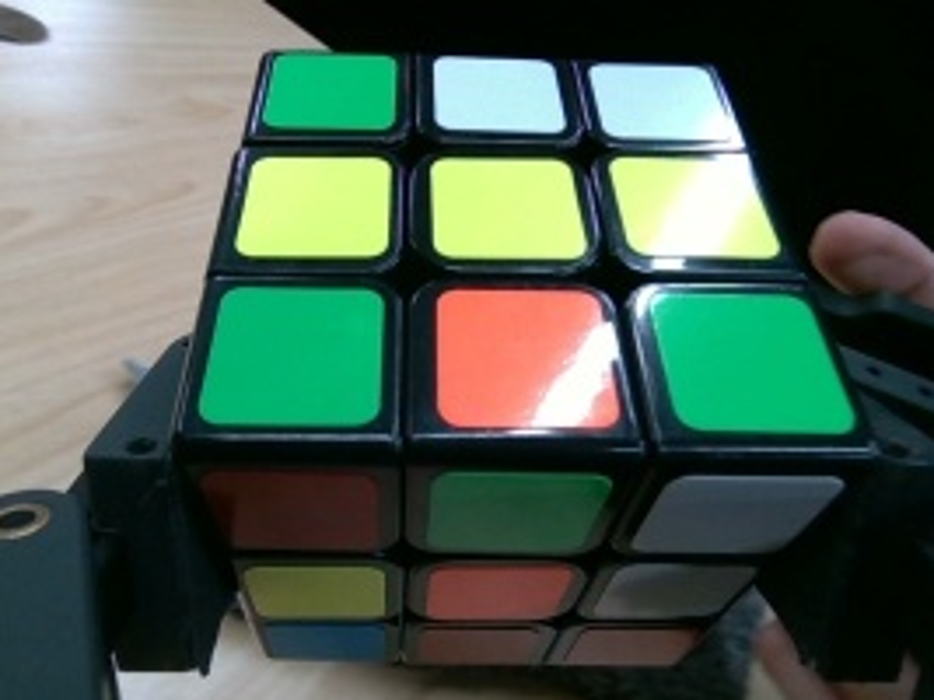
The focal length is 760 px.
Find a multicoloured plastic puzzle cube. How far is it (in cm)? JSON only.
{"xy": [519, 418], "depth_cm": 6.3}
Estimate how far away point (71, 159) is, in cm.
34.2
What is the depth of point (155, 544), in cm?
7.1
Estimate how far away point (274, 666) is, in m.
0.20
